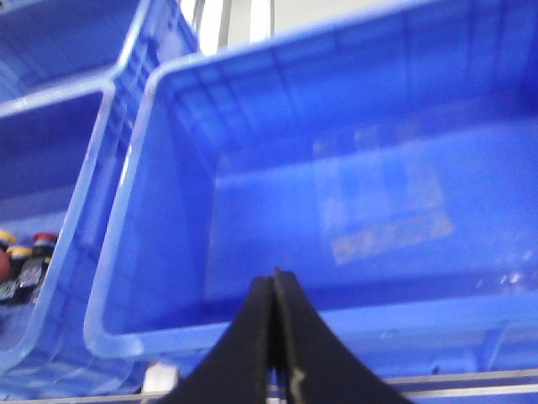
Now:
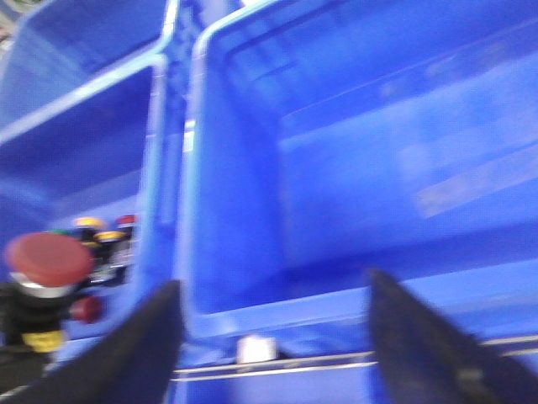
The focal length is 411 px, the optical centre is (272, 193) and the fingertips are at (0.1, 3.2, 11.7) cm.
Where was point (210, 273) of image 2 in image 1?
[125, 297]
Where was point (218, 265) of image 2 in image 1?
[135, 289]
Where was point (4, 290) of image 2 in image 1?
out of view
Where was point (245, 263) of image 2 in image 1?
[163, 290]
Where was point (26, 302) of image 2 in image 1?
out of view
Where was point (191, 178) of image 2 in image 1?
[121, 202]
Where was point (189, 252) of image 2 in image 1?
[105, 272]
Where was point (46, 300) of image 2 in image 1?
out of view
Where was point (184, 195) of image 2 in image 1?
[110, 217]
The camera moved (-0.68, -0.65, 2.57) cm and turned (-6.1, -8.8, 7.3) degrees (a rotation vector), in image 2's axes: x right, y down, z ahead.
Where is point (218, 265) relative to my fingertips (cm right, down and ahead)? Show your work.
In image 1: (135, 289)
Lens distortion: small
With the camera's turn undone = (135, 289) rotated by (6.1, 8.8, -7.3) degrees = (214, 253)
Parallax in y = 253 - 265 = -12 px
Pixels from centre = 253 - 193 = 60 px
Depth = (focal length · move down - pixels from centre · move ahead) / parallax = (411 · (-0.65) - 60 · 2.57) / (-12) = (-267.15 - 154.2) / (-12) = -421.35 / (-12) = 35.1 cm
Right of the camera = (x - centre x) · depth / focal length = (218 - 272) · 35.1 / 411 = -4.6 cm
Down from the camera = (y - centre y) · depth / focal length = (265 - 193) · 35.1 / 411 = 6.1 cm
Offset = (right, down, depth) - fingertips = (-4.6, 6.1, 35.1) - (0.1, 3.2, 11.7) = (-4.7, 2.9, 23.4) cm
Would the fingertips close on that exact spot? no
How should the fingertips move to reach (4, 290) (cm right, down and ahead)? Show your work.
In image 1: out of view, so can't triangulate
Depth by eye ≈ 21.5 cm
Right of the camera = (x - centre x) · depth / focal length = (4 - 272) · 21.5 / 411 = -14.0 cm
Down from the camera = (y - centre y) · depth / focal length = (290 - 193) · 21.5 / 411 = 5.1 cm
Offset = (right, down, depth) - fingertips = (-14.0, 5.1, 21.5) - (0.1, 3.2, 11.7) = (-14.1, 1.9, 9.8) cm
Would the fingertips close on that exact spot? no
